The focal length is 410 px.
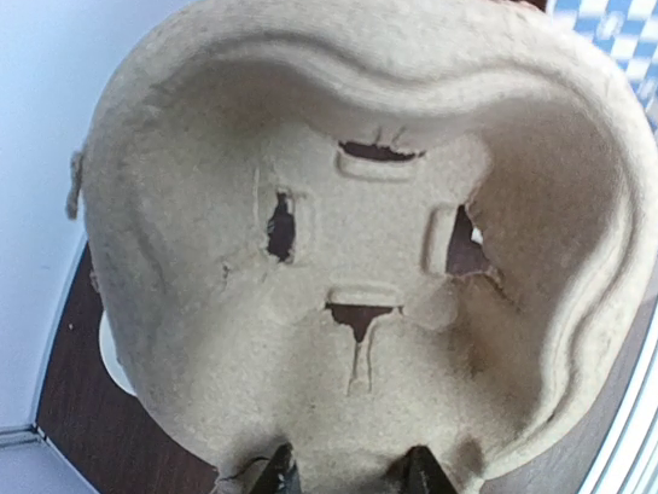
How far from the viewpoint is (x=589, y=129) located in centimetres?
5.3

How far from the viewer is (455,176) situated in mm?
86

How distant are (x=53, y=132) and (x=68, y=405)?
396 mm

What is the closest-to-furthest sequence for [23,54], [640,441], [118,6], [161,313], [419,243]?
1. [161,313]
2. [419,243]
3. [640,441]
4. [23,54]
5. [118,6]

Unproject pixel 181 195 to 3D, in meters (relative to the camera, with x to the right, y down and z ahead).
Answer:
(-0.027, -0.009, 0.070)

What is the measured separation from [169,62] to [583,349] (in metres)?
0.087

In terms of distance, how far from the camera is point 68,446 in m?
0.489

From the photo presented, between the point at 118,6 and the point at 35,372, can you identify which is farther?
the point at 35,372

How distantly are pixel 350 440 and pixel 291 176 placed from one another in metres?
0.062

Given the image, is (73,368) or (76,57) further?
(73,368)

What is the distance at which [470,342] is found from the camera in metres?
0.098

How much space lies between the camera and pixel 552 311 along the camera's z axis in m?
0.070

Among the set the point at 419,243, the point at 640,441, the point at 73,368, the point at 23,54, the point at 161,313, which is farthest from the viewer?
the point at 73,368

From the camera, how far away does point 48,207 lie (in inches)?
19.31

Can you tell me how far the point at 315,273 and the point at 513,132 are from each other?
5.7 cm

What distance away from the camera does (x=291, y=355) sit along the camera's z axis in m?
0.100

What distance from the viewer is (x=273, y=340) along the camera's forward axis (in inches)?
3.91

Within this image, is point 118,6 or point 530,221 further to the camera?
point 118,6

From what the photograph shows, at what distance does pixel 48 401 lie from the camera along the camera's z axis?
516 mm

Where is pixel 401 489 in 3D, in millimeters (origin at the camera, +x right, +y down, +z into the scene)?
(17, 59, 86)

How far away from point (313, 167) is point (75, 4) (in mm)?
550

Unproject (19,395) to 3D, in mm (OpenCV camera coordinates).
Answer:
(-519, 242, 513)
